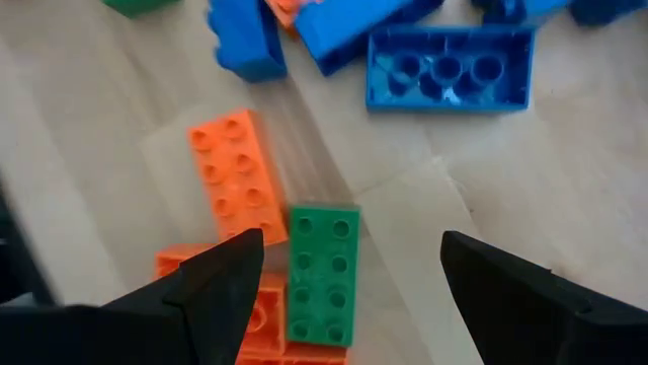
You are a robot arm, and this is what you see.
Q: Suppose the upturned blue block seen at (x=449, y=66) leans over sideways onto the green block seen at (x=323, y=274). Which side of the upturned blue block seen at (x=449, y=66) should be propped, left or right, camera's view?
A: left
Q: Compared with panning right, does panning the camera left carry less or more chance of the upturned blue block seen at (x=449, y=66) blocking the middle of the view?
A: less
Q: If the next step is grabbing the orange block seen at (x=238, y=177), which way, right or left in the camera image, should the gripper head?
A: left
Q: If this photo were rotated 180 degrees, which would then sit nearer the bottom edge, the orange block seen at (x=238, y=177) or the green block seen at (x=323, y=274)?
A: the orange block
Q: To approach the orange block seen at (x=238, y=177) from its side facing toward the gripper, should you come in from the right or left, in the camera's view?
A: right
